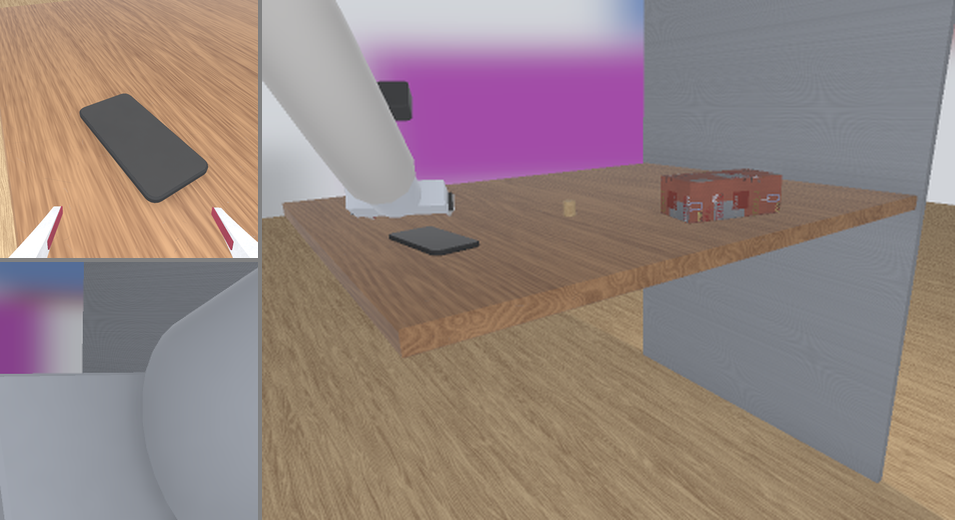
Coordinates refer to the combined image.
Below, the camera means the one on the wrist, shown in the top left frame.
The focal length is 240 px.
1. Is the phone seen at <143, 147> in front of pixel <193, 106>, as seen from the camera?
Yep
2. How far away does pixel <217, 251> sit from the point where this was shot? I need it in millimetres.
185
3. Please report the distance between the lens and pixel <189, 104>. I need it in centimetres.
32.2
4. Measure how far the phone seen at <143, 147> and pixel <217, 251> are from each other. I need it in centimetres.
11.3
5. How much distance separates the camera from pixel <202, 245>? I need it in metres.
0.188
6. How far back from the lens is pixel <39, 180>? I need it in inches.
9.0
